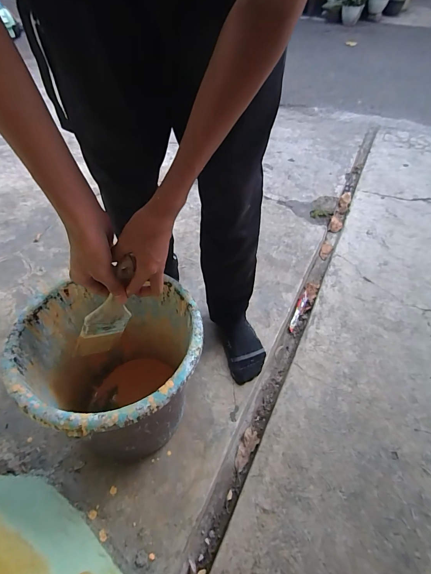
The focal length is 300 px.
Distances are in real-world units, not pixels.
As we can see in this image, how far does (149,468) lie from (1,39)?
705 millimetres

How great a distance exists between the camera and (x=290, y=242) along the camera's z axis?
45.34 inches

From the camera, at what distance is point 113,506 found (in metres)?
0.584

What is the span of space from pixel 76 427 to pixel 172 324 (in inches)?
10.23

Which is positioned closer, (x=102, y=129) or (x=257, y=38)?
(x=257, y=38)

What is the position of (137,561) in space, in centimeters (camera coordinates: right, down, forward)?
(-13.6, 48.0, 53.5)

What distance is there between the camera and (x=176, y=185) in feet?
1.182

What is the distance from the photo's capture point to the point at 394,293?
1.016m

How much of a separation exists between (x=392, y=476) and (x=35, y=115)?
914mm

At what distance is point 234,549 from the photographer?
608 millimetres

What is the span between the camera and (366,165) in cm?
161.9

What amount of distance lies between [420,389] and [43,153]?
963 millimetres

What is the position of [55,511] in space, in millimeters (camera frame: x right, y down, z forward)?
(-275, 387, 528)

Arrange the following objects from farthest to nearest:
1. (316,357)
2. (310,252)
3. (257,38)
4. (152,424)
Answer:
(310,252), (316,357), (152,424), (257,38)

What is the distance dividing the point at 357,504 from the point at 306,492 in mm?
107

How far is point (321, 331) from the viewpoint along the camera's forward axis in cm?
92.0

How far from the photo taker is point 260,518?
0.636 m

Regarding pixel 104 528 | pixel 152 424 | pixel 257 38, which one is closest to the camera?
pixel 257 38

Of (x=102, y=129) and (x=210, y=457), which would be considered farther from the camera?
(x=210, y=457)

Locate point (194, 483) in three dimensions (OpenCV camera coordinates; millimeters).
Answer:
(-43, 399, 615)

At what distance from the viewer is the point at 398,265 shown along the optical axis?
110.3 cm

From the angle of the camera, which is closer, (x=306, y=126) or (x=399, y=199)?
(x=399, y=199)

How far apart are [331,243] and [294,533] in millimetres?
989
